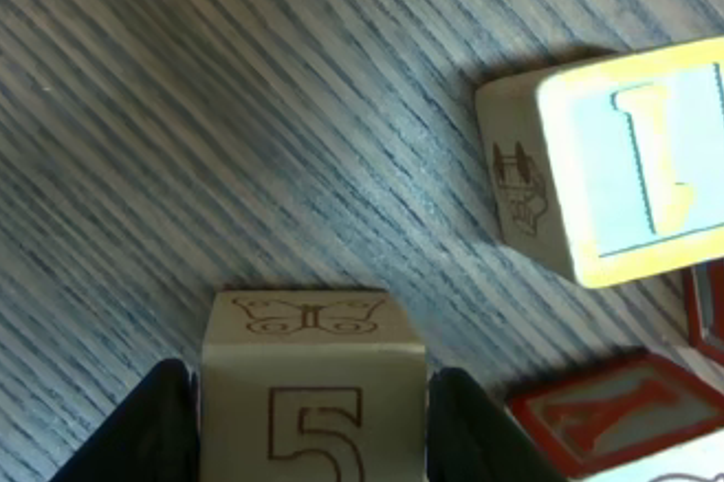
Input: Operator question: is the numbered cube located at [617, 133] on the right of the gripper?
Output: Yes.
Input: To aim straight at the numbered cube located at [617, 133], how far up or down in the end effector's frame should the gripper travel, in centimetres?
Output: 3 cm up.
Input: What's the distance to the numbered cube located at [617, 133] from the camera position, in centimetres?
Output: 10 cm.
